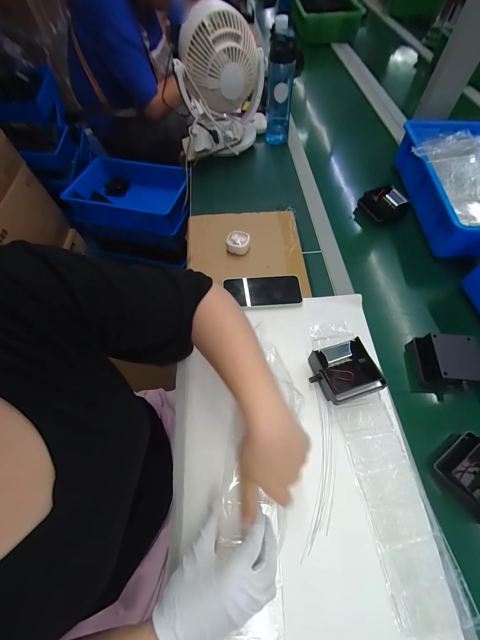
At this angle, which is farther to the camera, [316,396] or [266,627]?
[316,396]

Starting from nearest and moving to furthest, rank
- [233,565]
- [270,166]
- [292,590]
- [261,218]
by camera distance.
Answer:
[233,565]
[292,590]
[261,218]
[270,166]

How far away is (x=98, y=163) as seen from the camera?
1.22m

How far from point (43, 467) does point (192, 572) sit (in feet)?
0.66

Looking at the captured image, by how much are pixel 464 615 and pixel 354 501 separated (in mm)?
160

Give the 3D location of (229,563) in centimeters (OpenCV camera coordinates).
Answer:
(-1.1, 26.9, 26.5)

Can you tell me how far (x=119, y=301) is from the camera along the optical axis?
0.918 feet

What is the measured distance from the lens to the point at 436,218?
59.2 centimetres

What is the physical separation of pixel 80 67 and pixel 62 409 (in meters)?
1.95

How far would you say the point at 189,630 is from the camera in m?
0.24

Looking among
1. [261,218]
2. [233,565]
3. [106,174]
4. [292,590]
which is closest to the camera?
[233,565]

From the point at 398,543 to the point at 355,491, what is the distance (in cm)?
7.4

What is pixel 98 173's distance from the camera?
4.083ft

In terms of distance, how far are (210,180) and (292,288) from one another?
0.56 meters

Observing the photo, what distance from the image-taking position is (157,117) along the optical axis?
1297 millimetres

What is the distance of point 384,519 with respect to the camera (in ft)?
1.07

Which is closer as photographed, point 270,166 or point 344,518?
point 344,518

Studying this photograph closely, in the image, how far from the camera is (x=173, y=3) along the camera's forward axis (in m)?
1.70

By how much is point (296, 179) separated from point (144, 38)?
45.12 inches

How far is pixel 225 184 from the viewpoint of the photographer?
87.9 centimetres

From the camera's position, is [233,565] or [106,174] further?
[106,174]

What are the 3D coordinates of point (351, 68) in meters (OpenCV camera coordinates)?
(0.554, -1.223, 1.365)

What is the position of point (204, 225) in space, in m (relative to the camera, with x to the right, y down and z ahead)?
(-0.086, -0.234, 0.688)
